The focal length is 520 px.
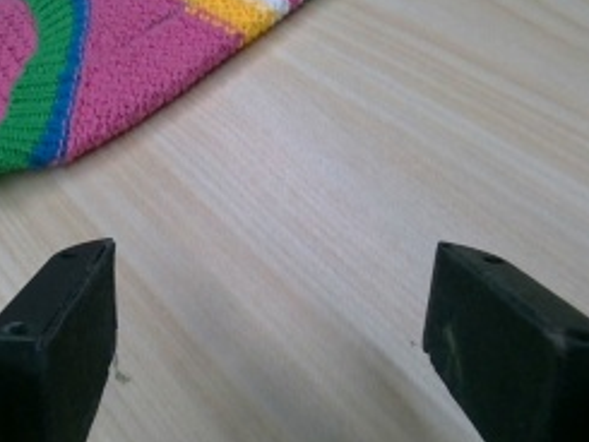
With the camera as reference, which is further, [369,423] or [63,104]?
[63,104]

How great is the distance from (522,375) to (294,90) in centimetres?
11.6

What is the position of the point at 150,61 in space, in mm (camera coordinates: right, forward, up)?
(-47, 167, 52)

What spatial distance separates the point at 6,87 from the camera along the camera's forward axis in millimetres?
171

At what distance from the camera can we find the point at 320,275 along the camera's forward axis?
0.138 meters

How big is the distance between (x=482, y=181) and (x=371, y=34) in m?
0.062

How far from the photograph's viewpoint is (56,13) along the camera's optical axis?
18.1 cm

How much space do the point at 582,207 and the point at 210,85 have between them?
0.366ft

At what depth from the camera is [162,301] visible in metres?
0.135

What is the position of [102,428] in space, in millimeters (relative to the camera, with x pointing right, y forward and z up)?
(-47, 121, -51)

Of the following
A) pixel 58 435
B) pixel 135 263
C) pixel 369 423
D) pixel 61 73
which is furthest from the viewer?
pixel 61 73

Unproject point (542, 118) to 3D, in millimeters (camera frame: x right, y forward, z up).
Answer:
(68, 158, 29)

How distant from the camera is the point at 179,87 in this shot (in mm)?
164

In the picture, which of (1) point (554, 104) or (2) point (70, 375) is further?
(1) point (554, 104)

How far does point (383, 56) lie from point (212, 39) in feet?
0.180

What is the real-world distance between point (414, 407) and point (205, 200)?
7.7 centimetres

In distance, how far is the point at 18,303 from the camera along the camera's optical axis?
69mm

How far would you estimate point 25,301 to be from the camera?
0.228 ft

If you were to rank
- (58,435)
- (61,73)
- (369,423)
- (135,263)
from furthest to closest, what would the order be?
(61,73), (135,263), (369,423), (58,435)

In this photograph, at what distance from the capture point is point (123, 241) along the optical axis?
0.144 meters

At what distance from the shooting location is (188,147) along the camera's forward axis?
0.520ft

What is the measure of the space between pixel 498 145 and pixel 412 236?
0.124ft

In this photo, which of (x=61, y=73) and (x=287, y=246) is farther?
(x=61, y=73)
